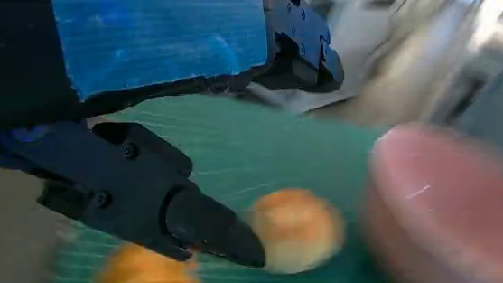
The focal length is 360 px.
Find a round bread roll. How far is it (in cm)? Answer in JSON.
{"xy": [297, 227], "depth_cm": 28.8}
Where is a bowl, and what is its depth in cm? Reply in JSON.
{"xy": [458, 225], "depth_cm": 40.1}
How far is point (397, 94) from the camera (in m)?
2.77
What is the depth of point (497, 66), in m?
1.14
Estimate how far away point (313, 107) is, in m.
2.09
